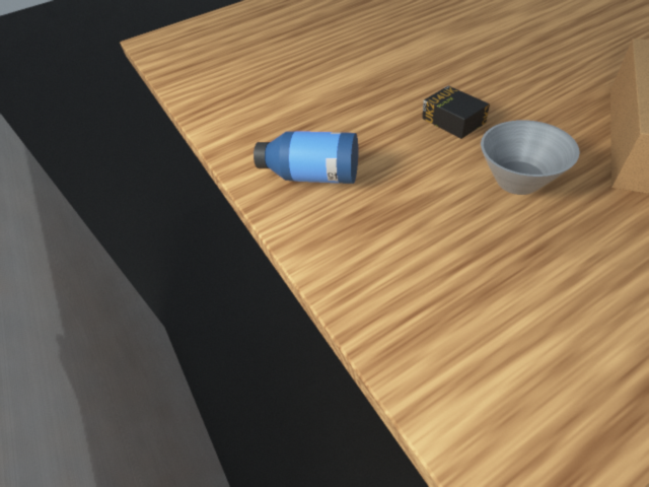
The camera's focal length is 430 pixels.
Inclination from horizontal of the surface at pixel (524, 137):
63 degrees
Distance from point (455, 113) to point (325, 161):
7 inches
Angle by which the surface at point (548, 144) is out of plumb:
27 degrees
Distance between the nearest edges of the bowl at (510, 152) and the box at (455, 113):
2 inches
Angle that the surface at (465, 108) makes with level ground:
0 degrees
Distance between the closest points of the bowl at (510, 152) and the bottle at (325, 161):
5 inches
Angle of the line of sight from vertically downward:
41 degrees
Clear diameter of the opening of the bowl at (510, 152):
3 inches
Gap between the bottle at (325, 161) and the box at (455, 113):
4 inches
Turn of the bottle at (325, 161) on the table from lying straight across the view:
11 degrees
